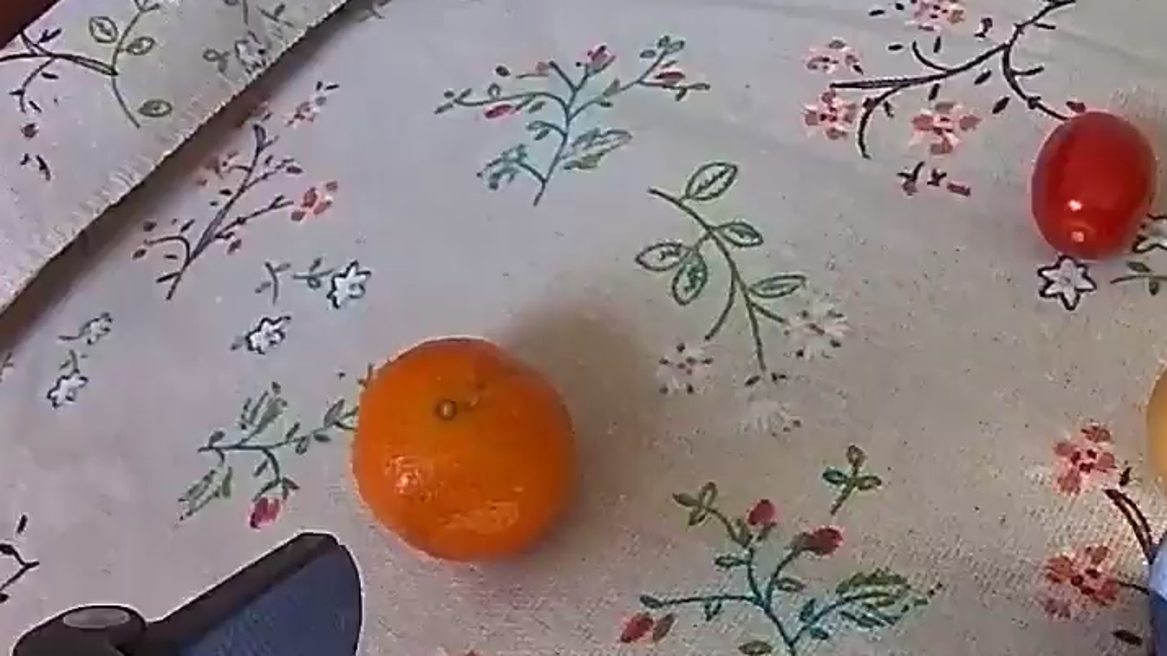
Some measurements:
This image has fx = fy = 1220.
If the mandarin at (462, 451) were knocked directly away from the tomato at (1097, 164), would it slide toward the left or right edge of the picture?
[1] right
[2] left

2

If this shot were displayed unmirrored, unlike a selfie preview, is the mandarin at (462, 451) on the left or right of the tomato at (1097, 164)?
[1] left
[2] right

1

